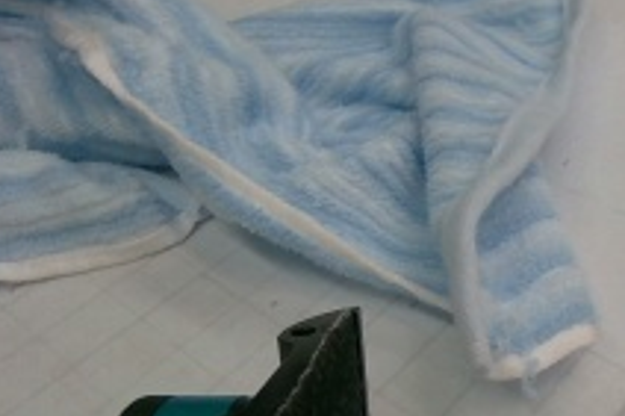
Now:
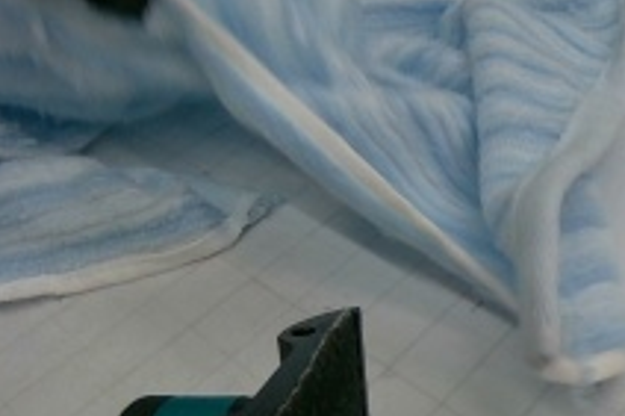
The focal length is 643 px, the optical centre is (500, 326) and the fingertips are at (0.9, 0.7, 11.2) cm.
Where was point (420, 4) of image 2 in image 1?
[373, 15]
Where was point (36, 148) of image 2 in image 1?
out of view
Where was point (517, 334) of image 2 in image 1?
[452, 331]
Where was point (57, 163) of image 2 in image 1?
[18, 157]
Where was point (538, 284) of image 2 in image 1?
[474, 286]
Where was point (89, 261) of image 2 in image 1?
[44, 251]
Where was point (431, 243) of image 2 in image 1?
[372, 244]
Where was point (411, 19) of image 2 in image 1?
[364, 28]
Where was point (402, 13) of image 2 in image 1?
[355, 23]
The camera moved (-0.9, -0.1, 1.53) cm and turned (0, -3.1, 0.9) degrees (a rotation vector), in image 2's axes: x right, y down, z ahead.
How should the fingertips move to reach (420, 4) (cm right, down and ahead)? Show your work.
Match in image 1: (373, 15)
Lens distortion: small
Without the rotation = (373, 15) rotated by (0, 3.1, -0.9) degrees = (404, 20)
Parallax in x = 404 − 420 = -16 px
Pixels from centre = 404 − 500 = -96 px
Depth = (focal length × move right − pixels from centre × move ahead) ÷ parallax = (643 × (-0.9) − (-96) × 1.53) ÷ (-16) = (-578.7 − (-146.88)) ÷ (-16) = -431.82 ÷ (-16) = 27.0 cm
Right of the camera = (x − centre x) × depth ÷ focal length = (420 − 500) × 27.0 ÷ 643 = -3.4 cm
Down from the camera = (y − centre y) × depth ÷ focal length = (4 − 326) × 27.0 ÷ 643 = -13.5 cm
From the fingertips = (right, down, depth) − fingertips = (-3.4, -13.5, 27.0) − (0.9, 0.7, 11.2) = (-4.3, -14.2, 15.8) cm
If I closed now, would that point be between the fingertips? no
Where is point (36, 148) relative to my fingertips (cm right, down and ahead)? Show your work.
Match in image 1: out of view, so can't triangulate
Estimated depth ≈ 22.3 cm
Right of the camera ≈ -16.3 cm
Down from the camera ≈ -6.2 cm
From the fingertips = (right, down, depth) − fingertips = (-16.3, -6.2, 22.3) − (0.9, 0.7, 11.2) = (-17.2, -6.9, 11.1) cm
If I closed now, would that point be between the fingertips? no
